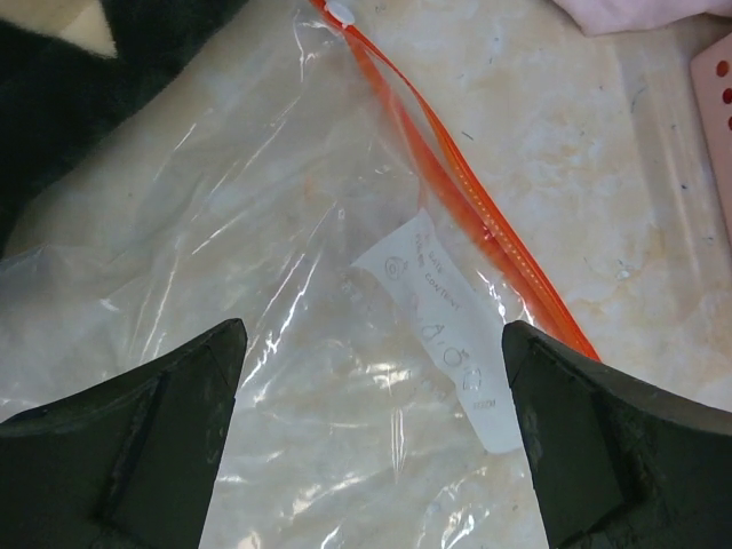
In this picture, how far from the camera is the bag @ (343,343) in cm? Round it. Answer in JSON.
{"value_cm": 24}

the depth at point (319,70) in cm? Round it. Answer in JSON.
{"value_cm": 24}

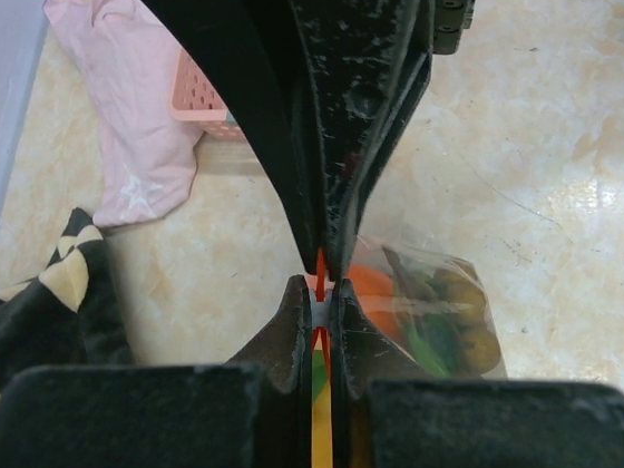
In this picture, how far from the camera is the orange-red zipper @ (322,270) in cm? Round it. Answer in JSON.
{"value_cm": 14}

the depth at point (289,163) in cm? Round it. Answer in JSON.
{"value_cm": 11}

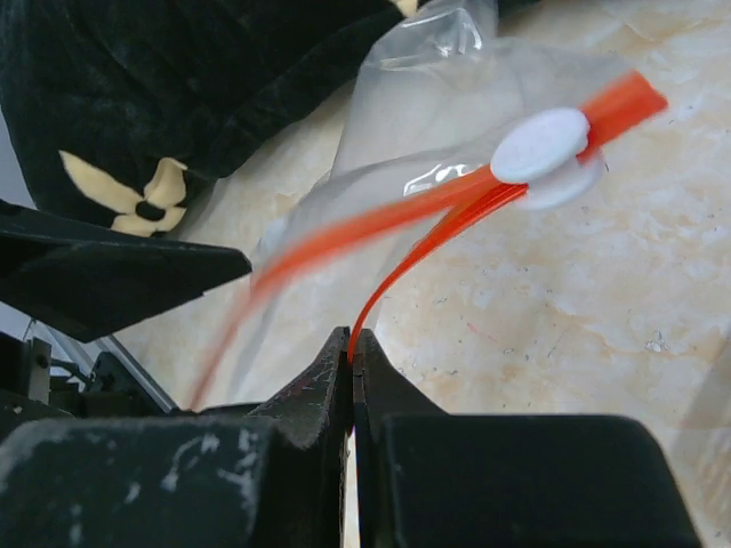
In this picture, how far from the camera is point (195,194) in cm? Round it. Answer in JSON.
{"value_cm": 48}

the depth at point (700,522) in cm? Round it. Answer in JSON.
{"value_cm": 24}

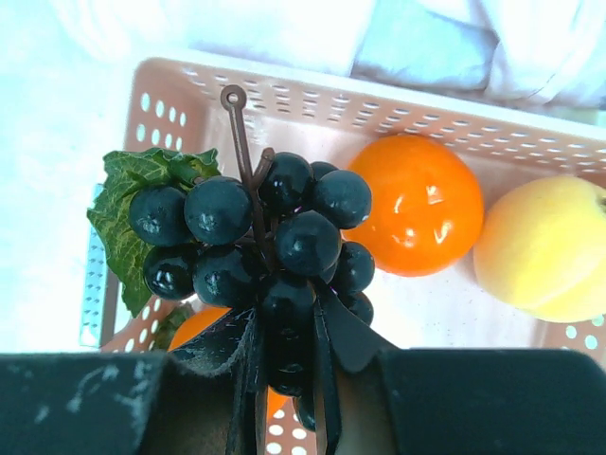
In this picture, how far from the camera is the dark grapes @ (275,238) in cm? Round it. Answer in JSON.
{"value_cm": 11}

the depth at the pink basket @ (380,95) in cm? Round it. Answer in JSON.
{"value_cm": 16}

